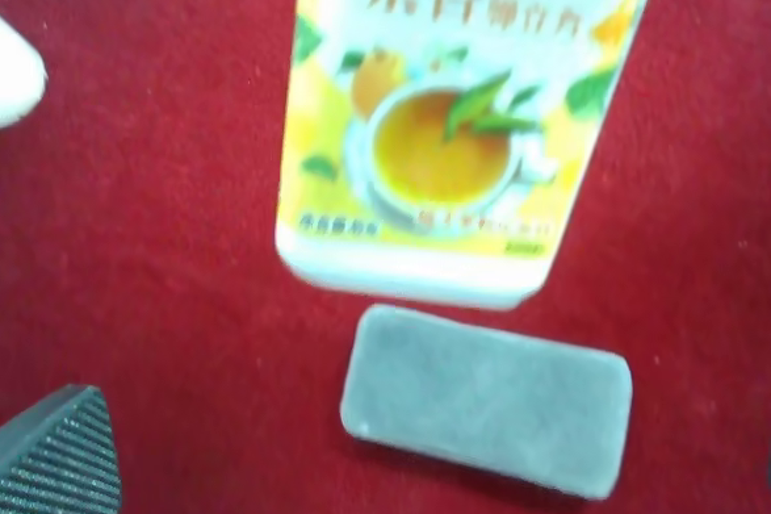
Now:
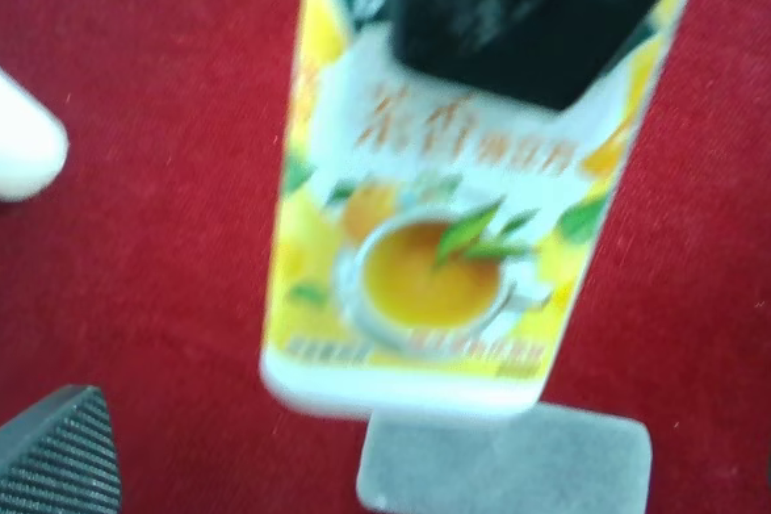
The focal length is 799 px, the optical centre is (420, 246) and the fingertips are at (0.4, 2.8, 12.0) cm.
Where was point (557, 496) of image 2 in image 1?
[538, 426]
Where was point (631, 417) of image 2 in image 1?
[612, 351]
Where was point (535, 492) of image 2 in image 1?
[516, 421]
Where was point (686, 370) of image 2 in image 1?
[668, 307]
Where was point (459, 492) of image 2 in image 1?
[441, 419]
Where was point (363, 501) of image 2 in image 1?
[347, 427]
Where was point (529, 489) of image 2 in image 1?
[511, 418]
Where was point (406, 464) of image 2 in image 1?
[390, 392]
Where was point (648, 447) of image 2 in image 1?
[628, 380]
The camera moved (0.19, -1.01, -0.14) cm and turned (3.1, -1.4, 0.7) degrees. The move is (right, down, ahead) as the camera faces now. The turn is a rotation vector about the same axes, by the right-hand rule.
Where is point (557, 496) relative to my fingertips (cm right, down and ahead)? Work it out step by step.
Same point in image 1: (538, 426)
Lens distortion: small
Corrected for the turn = (538, 426) rotated by (-3.1, 1.4, -0.7) degrees = (562, 471)
Disparity in y = 471 − 496 = -25 px
Pixels from centre = 471 − 246 = 225 px
Depth = (focal length × move down − pixels from centre × move ahead) / disparity = (799 × (-1.01) − 225 × (-0.14)) / (-25) = (-806.99 − (-31.5)) / (-25) = -775.49 / (-25) = 31.0 cm
Right of the camera = (x − centre x) × depth / focal length = (557 − 420) × 31.0 / 799 = 5.3 cm
Down from the camera = (y − centre y) × depth / focal length = (496 − 246) × 31.0 / 799 = 9.7 cm
From the fingertips = (right, down, depth) − fingertips = (5.3, 9.7, 31.0) − (0.4, 2.8, 12.0) = (4.9, 6.9, 19.0) cm
Is that point where the fingertips would close? no
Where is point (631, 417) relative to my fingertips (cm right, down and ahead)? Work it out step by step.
Same point in image 1: (612, 351)
Lens distortion: small
Corrected for the turn = (612, 351) rotated by (-3.1, 1.4, -0.7) degrees = (636, 394)
Disparity in y = 394 − 417 = -23 px
Pixels from centre = 394 − 246 = 148 px
Depth = (focal length × move down − pixels from centre × move ahead) / disparity = (799 × (-1.01) − 148 × (-0.14)) / (-23) = (-806.99 − (-20.72)) / (-23) = -786.27 / (-23) = 34.2 cm
Right of the camera = (x − centre x) × depth / focal length = (631 − 420) × 34.2 / 799 = 9.0 cm
Down from the camera = (y − centre y) × depth / focal length = (417 − 246) × 34.2 / 799 = 7.3 cm
From the fingertips = (right, down, depth) − fingertips = (9.0, 7.3, 34.2) − (0.4, 2.8, 12.0) = (8.6, 4.5, 22.2) cm
Is that point where the fingertips would close? no
